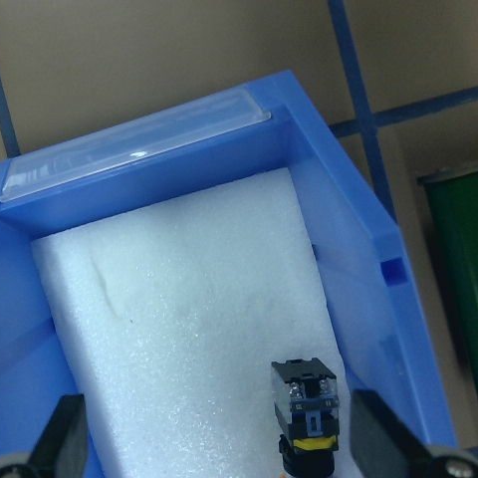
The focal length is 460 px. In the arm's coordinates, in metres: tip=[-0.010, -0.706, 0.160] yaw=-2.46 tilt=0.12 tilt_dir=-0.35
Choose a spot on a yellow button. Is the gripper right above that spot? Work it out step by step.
Yellow button: at (306, 416)
Where the gripper would land: (213, 328)
Error right in the image ≈ 0.050 m
Error up in the image ≈ -0.043 m
Image right, in the arm's axes = (cos(yaw), sin(yaw)) = (cos(-2.46), sin(-2.46)) = (-0.777, -0.630)
Image up, in the arm's axes = (-sin(yaw), cos(yaw)) = (0.630, -0.777)
Move = error right × image right + error up × image up = 0.050 × (-0.777, -0.630) + (-0.043) × (0.630, -0.777) = (-0.066, 0.002) m
New position = tip + move = (-0.010, -0.706) + (-0.066, 0.002) = (-0.076, -0.704) m
Length of the move = √((-0.066)² + 0.002²) = 0.066 m
Lined up (within 0.02 m)? 0.066 ≥ 0.02, so no
